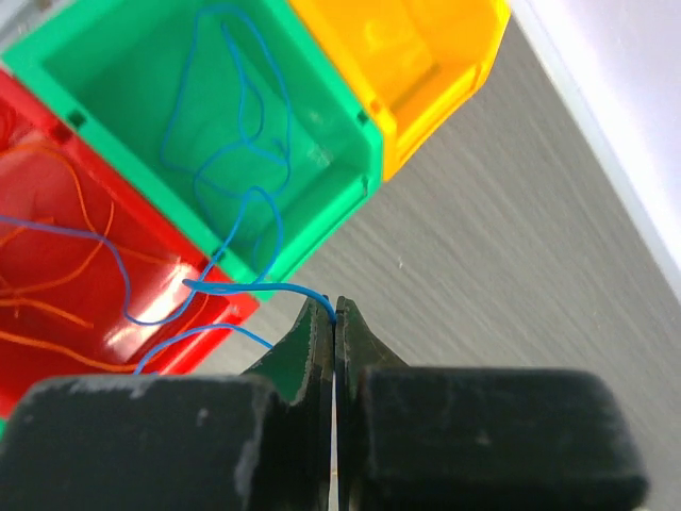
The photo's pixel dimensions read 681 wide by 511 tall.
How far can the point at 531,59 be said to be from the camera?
0.38 metres

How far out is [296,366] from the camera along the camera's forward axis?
85 millimetres

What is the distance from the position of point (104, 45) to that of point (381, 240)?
0.23 metres

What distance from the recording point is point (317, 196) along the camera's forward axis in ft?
0.97

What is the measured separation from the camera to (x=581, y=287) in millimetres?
459

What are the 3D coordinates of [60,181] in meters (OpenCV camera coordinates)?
(-0.168, -0.046, 0.247)

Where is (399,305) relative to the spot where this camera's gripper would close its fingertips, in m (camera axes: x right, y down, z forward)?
(0.054, 0.023, 0.218)

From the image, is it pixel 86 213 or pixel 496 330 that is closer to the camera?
pixel 86 213

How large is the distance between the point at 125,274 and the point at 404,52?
0.26m

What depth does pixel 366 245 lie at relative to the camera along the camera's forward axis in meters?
0.34

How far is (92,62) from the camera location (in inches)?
8.66

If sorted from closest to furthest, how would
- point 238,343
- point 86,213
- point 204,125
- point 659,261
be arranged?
1. point 86,213
2. point 204,125
3. point 238,343
4. point 659,261

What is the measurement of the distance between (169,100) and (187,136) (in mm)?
24

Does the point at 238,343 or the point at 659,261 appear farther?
the point at 659,261

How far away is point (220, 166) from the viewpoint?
0.29 meters

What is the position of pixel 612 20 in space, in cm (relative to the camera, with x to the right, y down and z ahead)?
(21.8, -19.1, 33.2)

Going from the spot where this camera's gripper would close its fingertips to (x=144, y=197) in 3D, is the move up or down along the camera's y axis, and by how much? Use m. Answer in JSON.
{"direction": "up", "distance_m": 0.048}

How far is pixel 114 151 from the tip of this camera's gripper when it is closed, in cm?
13.0

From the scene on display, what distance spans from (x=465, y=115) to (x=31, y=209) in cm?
32.5

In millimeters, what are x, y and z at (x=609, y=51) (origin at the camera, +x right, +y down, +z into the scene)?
(230, -177, 355)

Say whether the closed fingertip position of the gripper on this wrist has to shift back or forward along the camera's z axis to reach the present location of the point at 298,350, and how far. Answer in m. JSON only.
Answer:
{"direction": "back", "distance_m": 0.054}

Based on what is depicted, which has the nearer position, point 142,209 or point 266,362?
point 266,362

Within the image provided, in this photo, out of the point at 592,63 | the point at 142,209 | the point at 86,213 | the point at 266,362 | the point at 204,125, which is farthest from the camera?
the point at 592,63

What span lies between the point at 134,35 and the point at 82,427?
26.4cm

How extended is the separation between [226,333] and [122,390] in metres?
0.25

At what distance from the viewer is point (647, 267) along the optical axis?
50.0 centimetres

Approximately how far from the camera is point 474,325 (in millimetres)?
407
